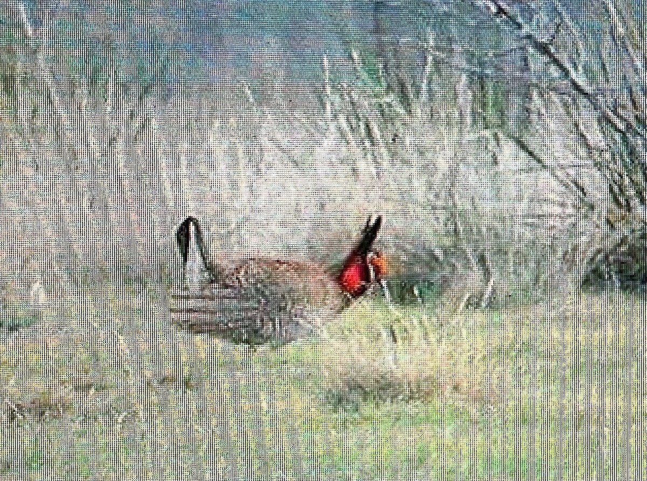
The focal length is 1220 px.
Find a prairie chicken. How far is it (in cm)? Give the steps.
Location: (268, 290)
Endpoints: (172, 297), (384, 282)
Size in the image = sqrt((384 - 172)**2 + (297 - 282)**2) = 213 px
True size ~ 38.0 cm
Distance from the camera = focal length * true size / size in the image = 1220 * 38.0 / 213 = 217.7 cm
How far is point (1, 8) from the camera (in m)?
2.204
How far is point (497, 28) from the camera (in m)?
2.312
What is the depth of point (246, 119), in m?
2.260
